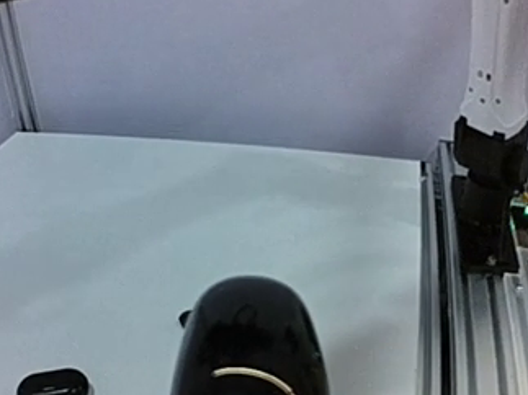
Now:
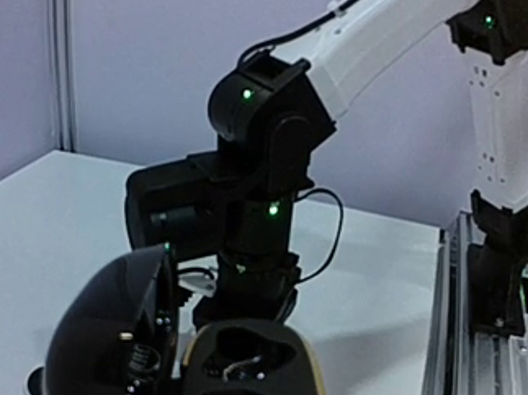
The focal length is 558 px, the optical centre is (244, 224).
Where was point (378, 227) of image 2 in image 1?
[356, 166]
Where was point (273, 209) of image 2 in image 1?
moved
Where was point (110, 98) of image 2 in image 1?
[64, 69]
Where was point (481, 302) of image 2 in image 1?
[470, 239]
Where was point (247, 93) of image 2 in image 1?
moved
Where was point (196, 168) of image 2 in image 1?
moved
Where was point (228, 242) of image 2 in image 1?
moved
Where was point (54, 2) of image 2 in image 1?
out of view
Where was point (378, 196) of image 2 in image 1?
[353, 134]
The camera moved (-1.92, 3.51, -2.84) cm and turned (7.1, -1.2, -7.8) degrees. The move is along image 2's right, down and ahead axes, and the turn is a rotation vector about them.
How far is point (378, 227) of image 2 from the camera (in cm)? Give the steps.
Same point in image 1: (356, 166)
Lens distortion: small
With the camera's turn undone = (356, 166) rotated by (-7.1, 1.2, 7.8) degrees = (370, 252)
Shift in y = 252 - 227 = 25 px
Pixels from centre = 252 - 224 = 28 px
Depth = (focal length * move down - pixels from centre * move ahead) / shift = (558 * 3.51 - 28 * (-2.84)) / 25 = (1958.58 - (-79.52)) / 25 = 2038.1 / 25 = 81.5 cm
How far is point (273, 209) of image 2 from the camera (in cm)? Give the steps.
Same point in image 1: it moved, so can't triangulate
Estimated depth: about 40.0 cm
